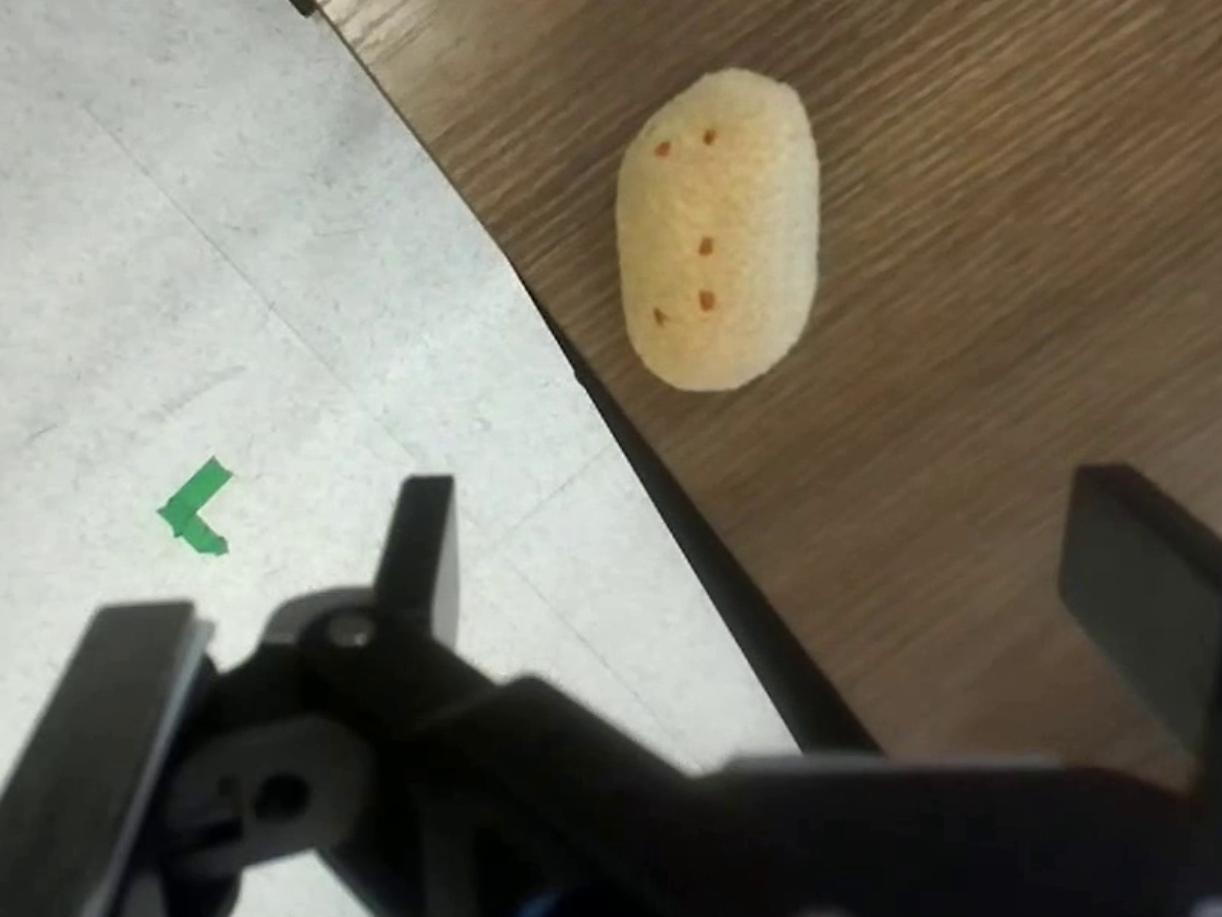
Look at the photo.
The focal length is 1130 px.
The real width of the potato at (722, 166) is roughly 3.8 centimeters.
Lengthwise, the potato at (722, 166) comes in at around 6.0 centimeters.
